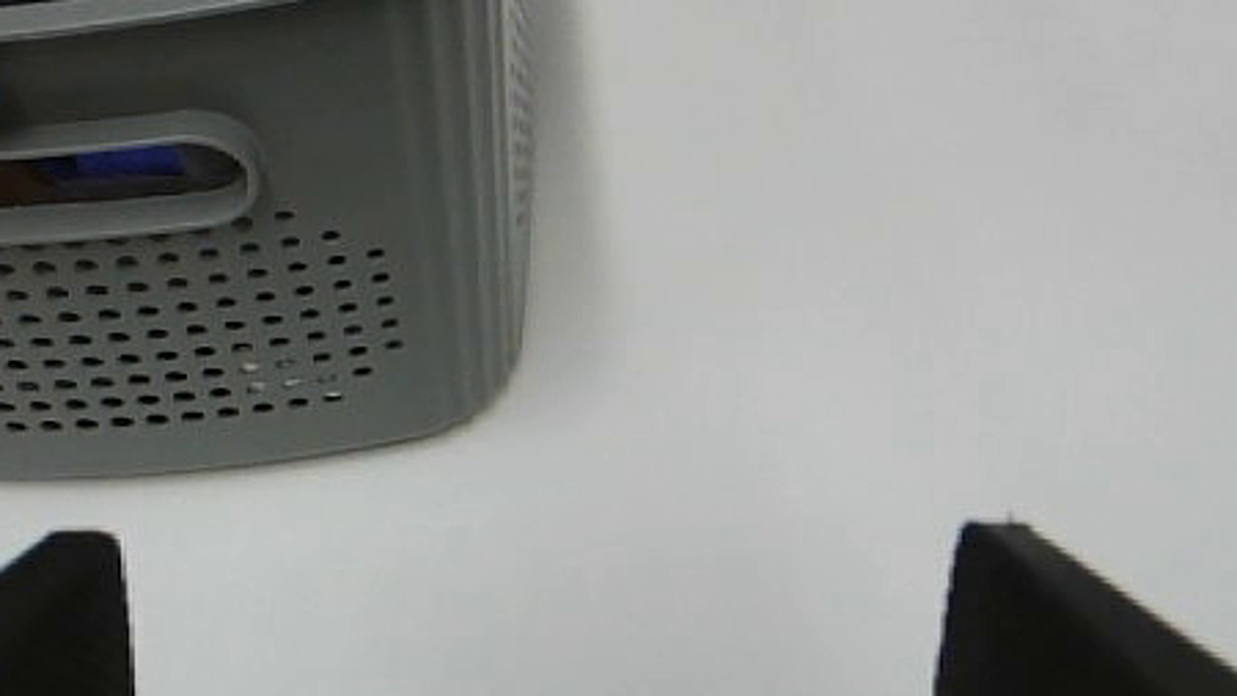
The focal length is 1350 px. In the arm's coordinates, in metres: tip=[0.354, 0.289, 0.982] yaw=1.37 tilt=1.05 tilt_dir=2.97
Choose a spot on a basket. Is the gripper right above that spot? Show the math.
Basket: at (158, 314)
Going straight down, the gripper lands: below the image
Offset right in the image ≈ -0.104 m
Offset up in the image ≈ 0.167 m
Image right, in the arm's axes = (cos(yaw), sin(yaw)) = (cos(1.37), sin(1.37)) = (0.199, 0.980)
Image up, in the arm's axes = (-sin(yaw), cos(yaw)) = (-0.980, 0.199)
Move = offset right × image right + offset up × image up = -0.104 × (0.199, 0.980) + 0.167 × (-0.980, 0.199) = (-0.184, -0.069) m
Target = tip + move = (0.354, 0.289) + (-0.184, -0.069) = (0.170, 0.220) m
Length of the move = √((-0.184)² + (-0.069)²) = 0.197 m
Lined up (within 0.02 m)? 0.197 ≥ 0.02, so no
